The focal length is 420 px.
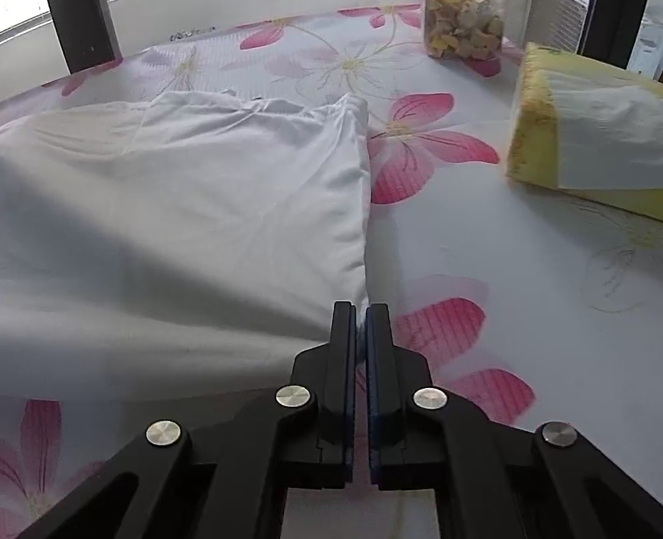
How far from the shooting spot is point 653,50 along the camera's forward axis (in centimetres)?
108.7

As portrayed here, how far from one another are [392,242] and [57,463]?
0.588 feet

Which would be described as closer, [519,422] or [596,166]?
[519,422]

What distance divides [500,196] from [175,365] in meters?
0.166

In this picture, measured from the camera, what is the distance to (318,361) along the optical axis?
3.86 inches

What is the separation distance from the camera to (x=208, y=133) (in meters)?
0.219

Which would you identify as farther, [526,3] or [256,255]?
[526,3]

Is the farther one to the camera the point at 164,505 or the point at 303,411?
the point at 303,411

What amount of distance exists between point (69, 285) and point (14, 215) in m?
0.055

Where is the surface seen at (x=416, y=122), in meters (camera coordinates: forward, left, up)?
(0.236, -0.051, 0.088)

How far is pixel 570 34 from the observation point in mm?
1370

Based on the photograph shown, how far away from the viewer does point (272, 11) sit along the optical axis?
5.054ft

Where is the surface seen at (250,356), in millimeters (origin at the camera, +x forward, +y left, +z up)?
(133, 27, -29)

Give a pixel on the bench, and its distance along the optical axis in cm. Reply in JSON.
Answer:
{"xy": [566, 304], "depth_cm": 15.4}

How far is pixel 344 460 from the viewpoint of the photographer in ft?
0.238

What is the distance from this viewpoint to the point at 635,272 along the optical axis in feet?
0.517

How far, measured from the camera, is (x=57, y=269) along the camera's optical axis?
0.155 m

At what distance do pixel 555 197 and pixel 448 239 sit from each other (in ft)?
0.217
